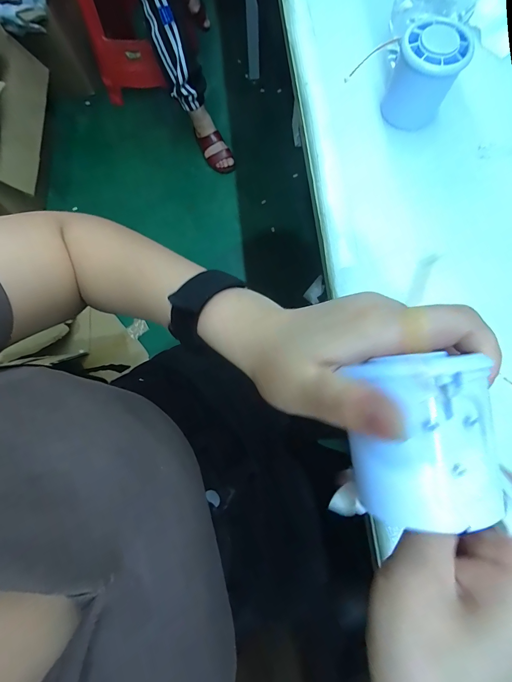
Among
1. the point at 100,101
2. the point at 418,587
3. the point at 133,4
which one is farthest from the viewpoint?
the point at 100,101

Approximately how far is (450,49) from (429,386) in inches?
11.67

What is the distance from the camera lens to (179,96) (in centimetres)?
100.4

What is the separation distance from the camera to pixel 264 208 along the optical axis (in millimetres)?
1162

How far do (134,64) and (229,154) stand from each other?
1.500 ft

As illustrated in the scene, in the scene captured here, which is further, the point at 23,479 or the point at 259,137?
the point at 259,137

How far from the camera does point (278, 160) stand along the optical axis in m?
1.11

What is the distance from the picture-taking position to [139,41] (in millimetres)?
1073

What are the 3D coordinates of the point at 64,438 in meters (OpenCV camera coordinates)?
(-0.090, 0.046, 0.147)

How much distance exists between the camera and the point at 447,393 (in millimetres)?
103

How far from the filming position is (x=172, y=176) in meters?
1.22

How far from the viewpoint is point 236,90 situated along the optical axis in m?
1.32

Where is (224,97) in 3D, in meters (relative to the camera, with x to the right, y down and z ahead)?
(-0.139, -1.056, 1.362)

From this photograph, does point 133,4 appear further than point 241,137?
No

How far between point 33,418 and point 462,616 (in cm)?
18.4

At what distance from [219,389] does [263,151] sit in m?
1.07

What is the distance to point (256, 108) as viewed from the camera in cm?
129.5

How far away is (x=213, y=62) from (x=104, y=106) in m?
0.49

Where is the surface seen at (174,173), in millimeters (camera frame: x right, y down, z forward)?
(-316, -650, 1218)

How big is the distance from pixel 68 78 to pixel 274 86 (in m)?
0.77

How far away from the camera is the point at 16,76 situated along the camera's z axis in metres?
0.91

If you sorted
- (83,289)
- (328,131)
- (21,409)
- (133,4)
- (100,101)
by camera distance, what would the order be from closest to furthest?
(21,409) < (83,289) < (328,131) < (133,4) < (100,101)

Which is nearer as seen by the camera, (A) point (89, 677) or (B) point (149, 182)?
(A) point (89, 677)
